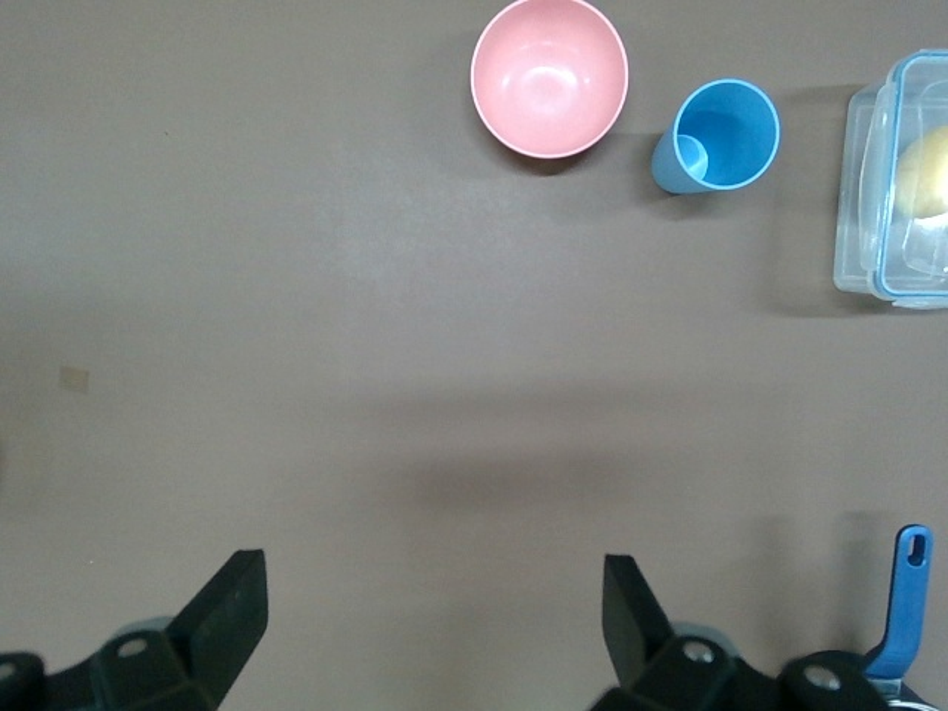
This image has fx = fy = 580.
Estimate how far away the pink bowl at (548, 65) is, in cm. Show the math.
Real span ≈ 13.3 cm
Edges: (471, 79), (627, 79)
Span in the image = 627 - 471 = 156 px
Distance = focal length · real span / span in the image = 580 · 13.3 / 156 = 49.4 cm
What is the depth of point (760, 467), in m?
0.58
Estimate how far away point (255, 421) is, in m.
0.57
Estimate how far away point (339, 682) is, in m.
0.61
